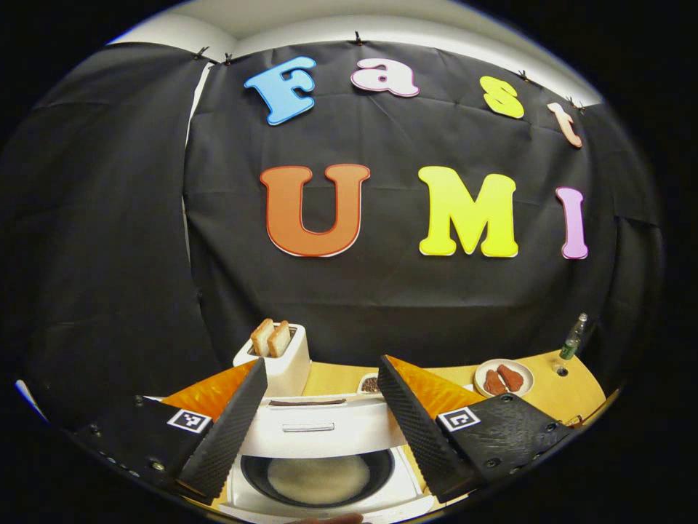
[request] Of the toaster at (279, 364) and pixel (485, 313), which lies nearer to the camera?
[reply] The toaster at (279, 364)
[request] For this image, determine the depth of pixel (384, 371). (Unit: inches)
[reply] Around 5 in
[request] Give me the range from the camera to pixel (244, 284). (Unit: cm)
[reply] Around 65 cm
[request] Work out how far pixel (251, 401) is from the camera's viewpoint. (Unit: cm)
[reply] Around 10 cm
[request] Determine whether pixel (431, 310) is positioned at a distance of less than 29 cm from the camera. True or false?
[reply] False
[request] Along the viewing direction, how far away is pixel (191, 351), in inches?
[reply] Around 23 in
